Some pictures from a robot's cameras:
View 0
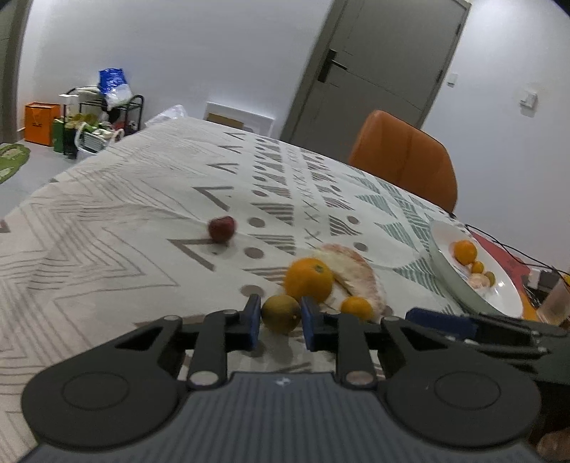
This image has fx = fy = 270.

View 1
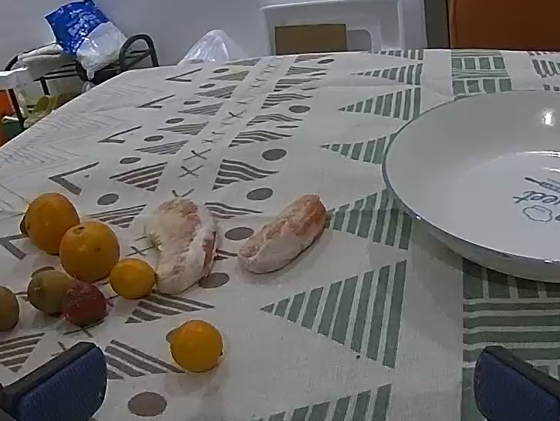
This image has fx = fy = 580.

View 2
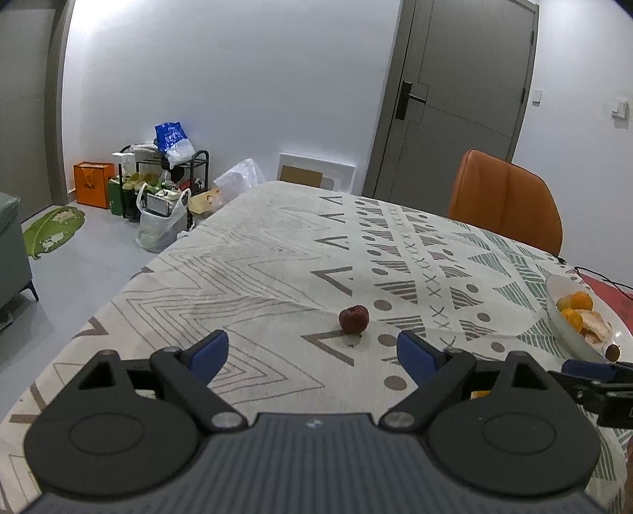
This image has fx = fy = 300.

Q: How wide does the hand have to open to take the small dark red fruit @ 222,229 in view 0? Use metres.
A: 0.024 metres
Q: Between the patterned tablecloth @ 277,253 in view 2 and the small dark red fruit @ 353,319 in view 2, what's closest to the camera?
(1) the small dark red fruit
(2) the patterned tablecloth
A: 1
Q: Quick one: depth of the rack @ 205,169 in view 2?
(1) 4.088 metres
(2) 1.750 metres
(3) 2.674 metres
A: 2
